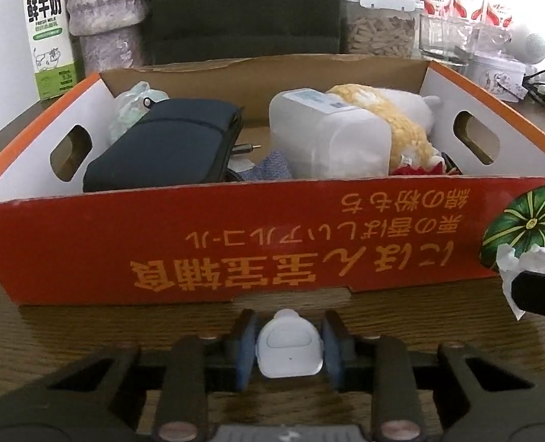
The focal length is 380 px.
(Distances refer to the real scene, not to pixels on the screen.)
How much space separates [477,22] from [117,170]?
58.2cm

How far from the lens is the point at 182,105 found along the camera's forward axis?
24.7cm

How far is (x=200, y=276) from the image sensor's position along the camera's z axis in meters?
0.169

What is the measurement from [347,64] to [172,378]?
1.068ft

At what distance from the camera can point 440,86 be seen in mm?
310

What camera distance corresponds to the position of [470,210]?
0.156 m

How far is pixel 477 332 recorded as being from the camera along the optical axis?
0.535ft

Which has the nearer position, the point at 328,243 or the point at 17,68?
the point at 328,243

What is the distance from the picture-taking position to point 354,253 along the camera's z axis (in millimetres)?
167

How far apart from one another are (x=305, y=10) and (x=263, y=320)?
1.380 ft

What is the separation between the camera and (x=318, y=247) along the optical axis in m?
0.163

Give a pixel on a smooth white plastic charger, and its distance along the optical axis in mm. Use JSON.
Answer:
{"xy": [290, 346], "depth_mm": 144}

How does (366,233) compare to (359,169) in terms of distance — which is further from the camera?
(359,169)

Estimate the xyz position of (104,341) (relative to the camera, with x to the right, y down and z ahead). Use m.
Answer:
(-0.083, 0.058, 0.167)

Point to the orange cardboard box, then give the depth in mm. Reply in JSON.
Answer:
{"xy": [243, 258], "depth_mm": 164}

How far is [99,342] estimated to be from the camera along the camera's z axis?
167 mm

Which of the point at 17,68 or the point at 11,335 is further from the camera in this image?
the point at 17,68

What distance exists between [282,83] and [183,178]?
201 millimetres

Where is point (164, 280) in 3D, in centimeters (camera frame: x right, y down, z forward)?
(-5.0, 2.7, 16.9)
